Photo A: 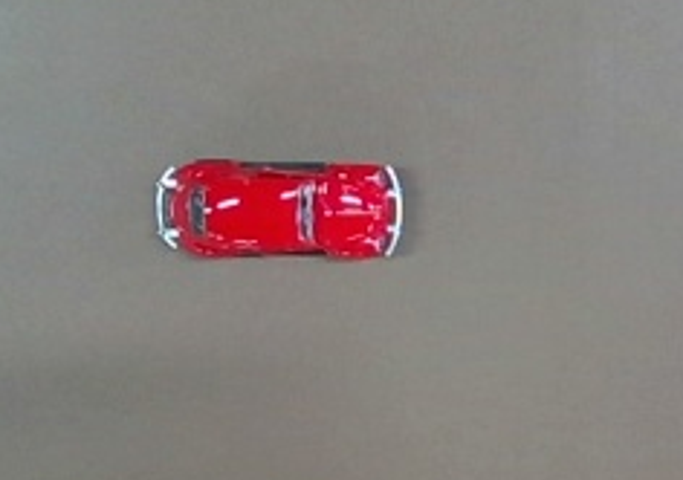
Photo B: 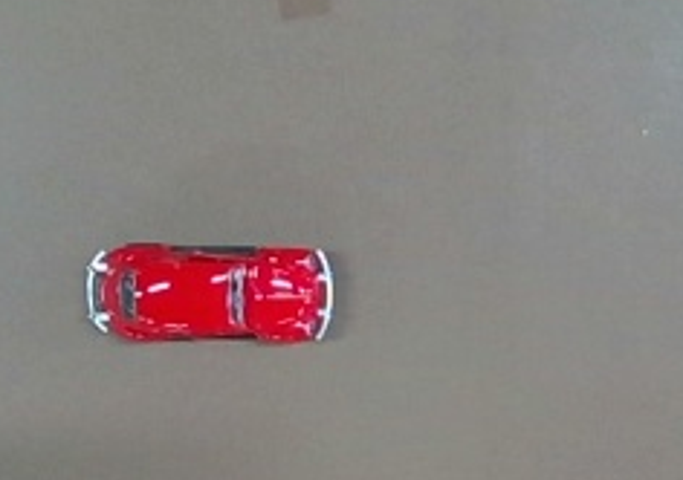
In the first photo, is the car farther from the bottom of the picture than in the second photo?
yes

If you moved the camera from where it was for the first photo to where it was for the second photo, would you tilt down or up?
up

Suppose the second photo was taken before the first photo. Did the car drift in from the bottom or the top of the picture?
the bottom

